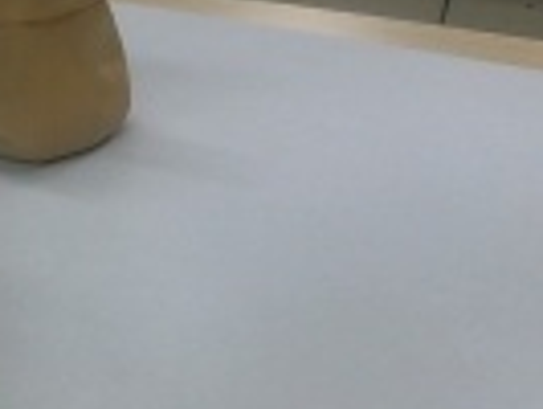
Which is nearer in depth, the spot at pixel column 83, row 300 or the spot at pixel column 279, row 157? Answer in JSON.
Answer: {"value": "spot at pixel column 83, row 300"}
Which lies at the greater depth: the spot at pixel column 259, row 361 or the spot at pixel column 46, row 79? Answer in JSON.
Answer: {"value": "spot at pixel column 46, row 79"}
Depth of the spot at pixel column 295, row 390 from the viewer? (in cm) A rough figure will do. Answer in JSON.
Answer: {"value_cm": 24}
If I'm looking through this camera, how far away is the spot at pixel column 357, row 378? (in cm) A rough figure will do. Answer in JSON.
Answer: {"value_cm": 25}
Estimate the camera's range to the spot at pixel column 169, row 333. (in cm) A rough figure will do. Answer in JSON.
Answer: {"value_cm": 27}
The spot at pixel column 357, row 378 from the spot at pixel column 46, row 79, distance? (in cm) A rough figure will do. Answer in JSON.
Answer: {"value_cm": 18}
